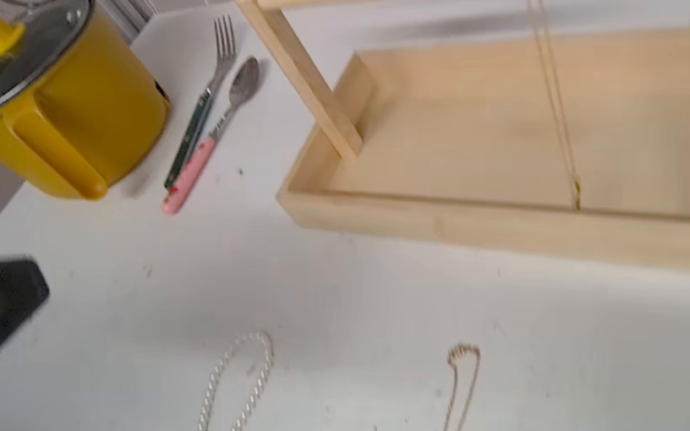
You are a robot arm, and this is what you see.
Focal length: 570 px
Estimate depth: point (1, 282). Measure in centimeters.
20 centimeters, roughly.

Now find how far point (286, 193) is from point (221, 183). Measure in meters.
Roughly 0.13 meters in a straight line.

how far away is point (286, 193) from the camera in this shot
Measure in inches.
About 17 inches.

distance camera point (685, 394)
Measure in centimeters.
26 centimeters.

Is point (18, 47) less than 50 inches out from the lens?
Yes.

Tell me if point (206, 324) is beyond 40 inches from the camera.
No.

